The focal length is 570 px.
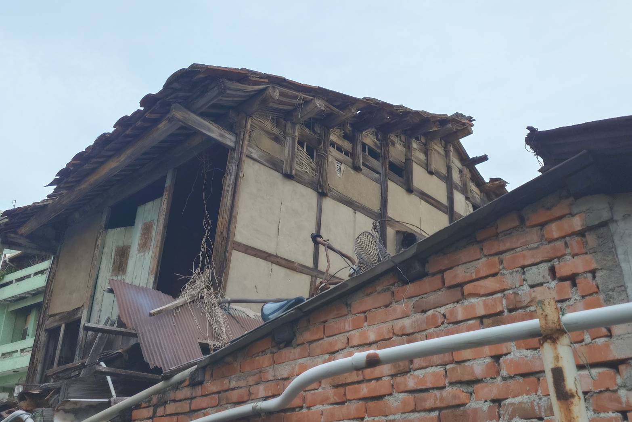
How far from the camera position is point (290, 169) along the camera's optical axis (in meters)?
8.91

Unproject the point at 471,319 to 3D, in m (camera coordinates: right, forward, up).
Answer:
(0.92, 3.39, -0.64)

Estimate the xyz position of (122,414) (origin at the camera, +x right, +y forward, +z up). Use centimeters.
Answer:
(-193, 568, -202)

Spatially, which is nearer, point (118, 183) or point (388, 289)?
point (388, 289)

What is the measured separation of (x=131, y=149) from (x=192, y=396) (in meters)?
4.33

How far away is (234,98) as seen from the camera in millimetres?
8180

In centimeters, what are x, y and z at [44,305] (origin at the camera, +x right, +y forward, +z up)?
(-499, 1053, -174)

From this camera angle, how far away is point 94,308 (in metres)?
9.32

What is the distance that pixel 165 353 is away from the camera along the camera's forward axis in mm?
5934

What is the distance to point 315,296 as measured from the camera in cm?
425

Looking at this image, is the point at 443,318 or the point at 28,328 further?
the point at 28,328

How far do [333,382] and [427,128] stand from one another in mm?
8289

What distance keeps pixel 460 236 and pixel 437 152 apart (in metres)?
9.04

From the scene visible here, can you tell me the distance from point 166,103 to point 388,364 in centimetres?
533

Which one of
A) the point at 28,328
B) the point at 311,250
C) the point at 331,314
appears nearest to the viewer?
the point at 331,314

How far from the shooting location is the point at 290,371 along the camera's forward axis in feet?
14.3

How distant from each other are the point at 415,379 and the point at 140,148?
591 centimetres

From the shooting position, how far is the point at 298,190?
8.98m

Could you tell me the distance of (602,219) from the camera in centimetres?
298

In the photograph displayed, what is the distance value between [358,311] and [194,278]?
3.64 metres

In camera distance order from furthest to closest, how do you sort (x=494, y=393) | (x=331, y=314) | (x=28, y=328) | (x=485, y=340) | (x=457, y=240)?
(x=28, y=328)
(x=331, y=314)
(x=457, y=240)
(x=494, y=393)
(x=485, y=340)

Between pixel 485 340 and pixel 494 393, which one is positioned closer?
pixel 485 340

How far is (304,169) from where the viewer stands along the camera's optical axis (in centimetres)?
926
